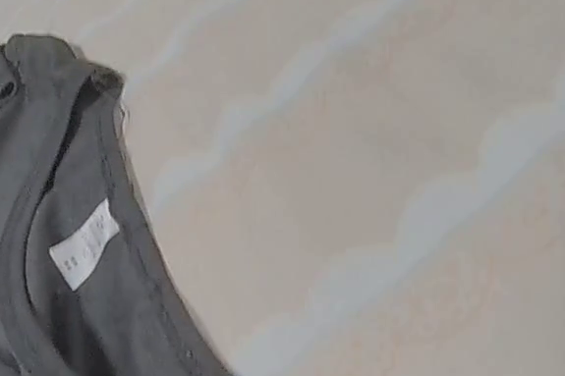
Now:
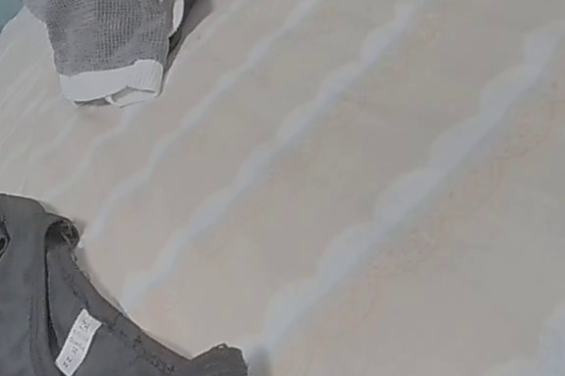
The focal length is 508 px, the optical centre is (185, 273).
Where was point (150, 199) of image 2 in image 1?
[248, 14]
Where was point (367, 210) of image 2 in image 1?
out of view
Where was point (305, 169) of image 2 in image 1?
out of view
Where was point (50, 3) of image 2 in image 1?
out of view
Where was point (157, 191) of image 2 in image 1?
[258, 5]
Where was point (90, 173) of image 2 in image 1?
out of view
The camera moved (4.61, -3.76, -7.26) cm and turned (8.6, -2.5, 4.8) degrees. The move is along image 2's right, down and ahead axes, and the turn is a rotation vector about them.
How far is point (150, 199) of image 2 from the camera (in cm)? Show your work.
Match in image 1: (248, 14)
Lens distortion: too large to triangulate
Depth by eye ≈ 28.0 cm
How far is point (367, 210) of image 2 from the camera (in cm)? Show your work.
Match in image 1: out of view, so can't triangulate
Depth by eye ≈ 18.0 cm
